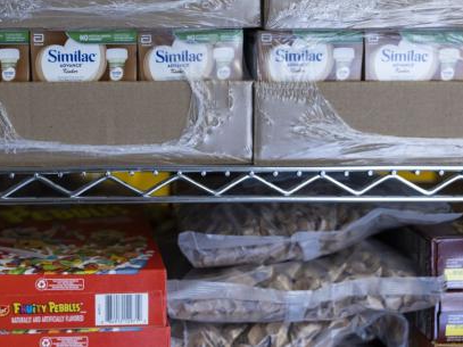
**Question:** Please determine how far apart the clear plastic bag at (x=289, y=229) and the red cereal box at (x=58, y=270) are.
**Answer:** 236 mm

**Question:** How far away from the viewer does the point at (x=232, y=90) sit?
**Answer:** 1073 mm

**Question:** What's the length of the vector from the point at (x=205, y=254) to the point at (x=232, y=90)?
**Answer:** 174 mm

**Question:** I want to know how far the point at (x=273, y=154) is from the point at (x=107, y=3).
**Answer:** 209 mm

